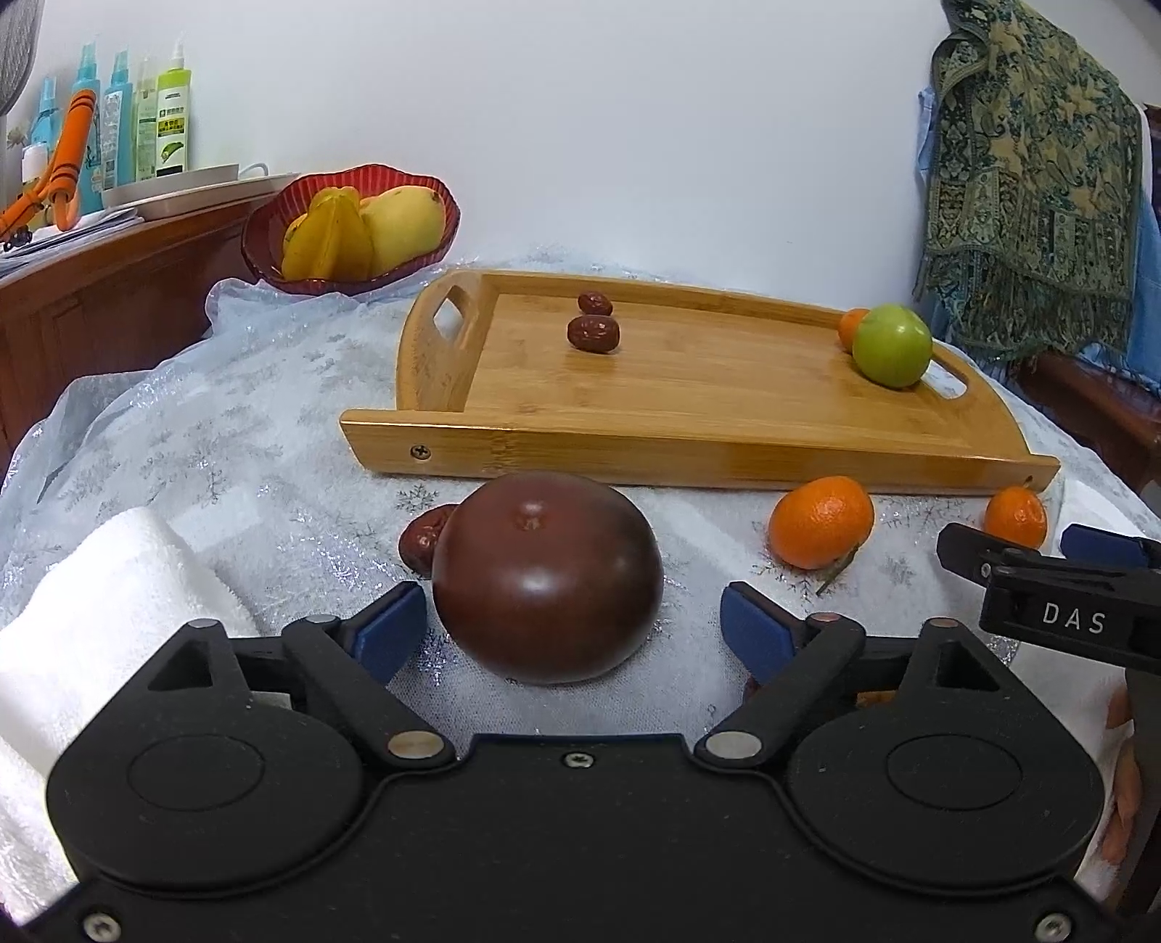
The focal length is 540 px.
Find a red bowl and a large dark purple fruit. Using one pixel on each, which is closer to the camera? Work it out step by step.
Red bowl: pixel (268, 224), depth: about 44.8 cm
Large dark purple fruit: pixel (546, 574), depth: about 13.2 cm
Comparison: 13.2 < 44.8
Closer: large dark purple fruit
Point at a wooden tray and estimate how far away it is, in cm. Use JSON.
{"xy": [719, 387], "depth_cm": 29.5}
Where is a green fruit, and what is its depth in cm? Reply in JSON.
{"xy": [892, 339], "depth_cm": 31.1}
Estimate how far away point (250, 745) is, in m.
0.052
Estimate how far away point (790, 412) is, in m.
0.279
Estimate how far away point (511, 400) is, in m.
0.258
